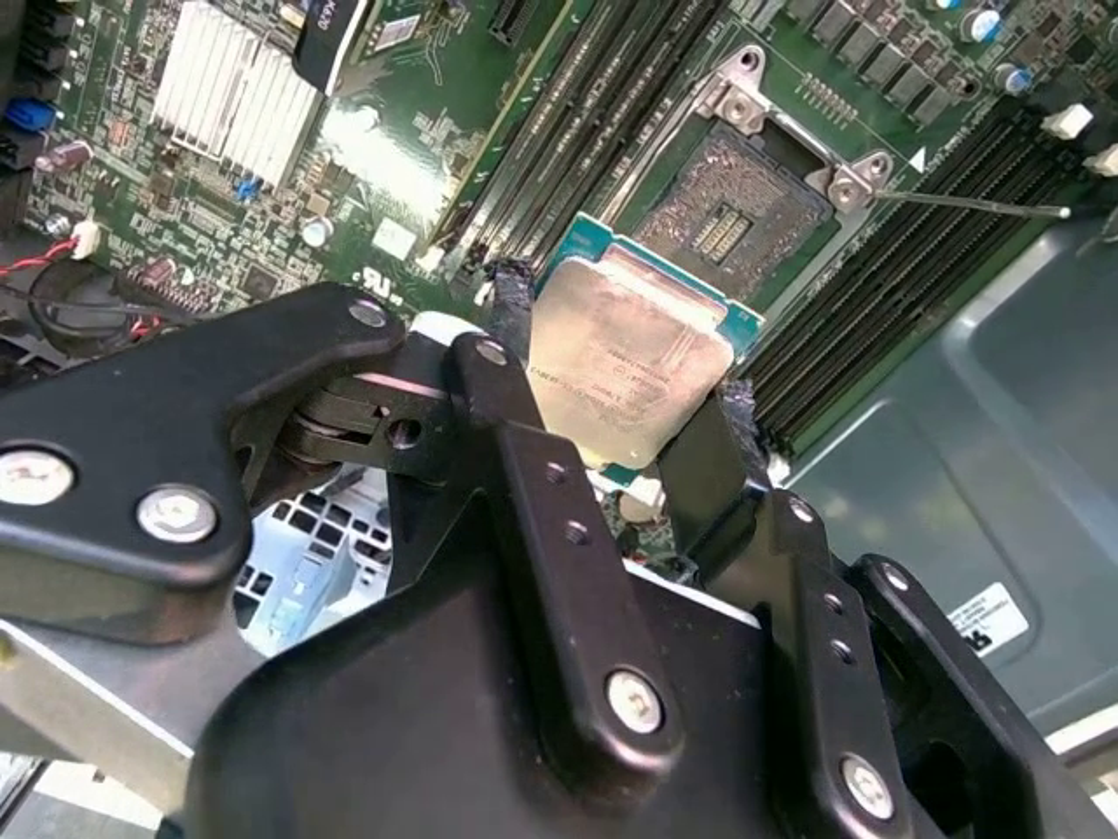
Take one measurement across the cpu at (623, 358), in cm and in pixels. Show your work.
Actual size ≈ 4.2 cm
Edges: (532, 304), (699, 403)
Size in pixels = √((699 − 532)² + (403 − 304)²) = 194 px
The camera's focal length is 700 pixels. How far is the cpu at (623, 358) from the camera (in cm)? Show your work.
Distance from the camera = focal length × actual size / size in pixels = 700 × 4.2 / 194 = 15.2 cm
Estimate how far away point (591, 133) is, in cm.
22.4
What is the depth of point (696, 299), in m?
0.14
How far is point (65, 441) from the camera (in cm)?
6.1
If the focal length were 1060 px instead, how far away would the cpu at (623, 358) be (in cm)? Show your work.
Distance from the camera = focal length × actual size / size in pixels = 1060 × 4.2 / 194 = 22.9 cm
